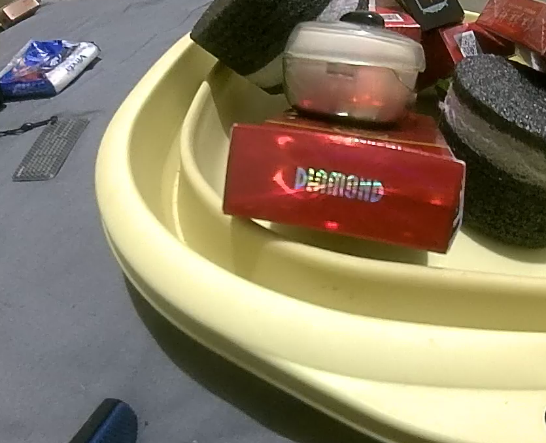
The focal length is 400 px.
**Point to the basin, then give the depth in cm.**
(438, 357), 6.1 centimeters

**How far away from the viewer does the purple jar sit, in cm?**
not in this picture

